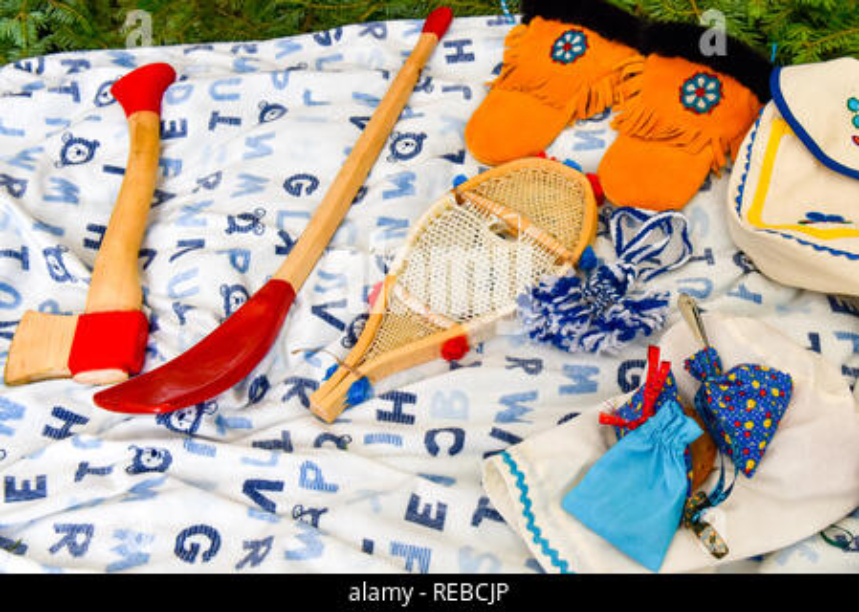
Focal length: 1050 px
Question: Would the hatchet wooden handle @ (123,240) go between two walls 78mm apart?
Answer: yes

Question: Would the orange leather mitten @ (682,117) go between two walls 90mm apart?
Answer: no

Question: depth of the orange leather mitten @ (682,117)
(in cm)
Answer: 124.0cm, roughly.

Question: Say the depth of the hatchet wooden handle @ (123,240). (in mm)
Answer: 1197mm from the camera.

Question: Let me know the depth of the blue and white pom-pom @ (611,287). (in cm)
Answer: About 112.6cm.

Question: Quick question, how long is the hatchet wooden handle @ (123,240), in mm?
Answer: I'd guess 369mm.

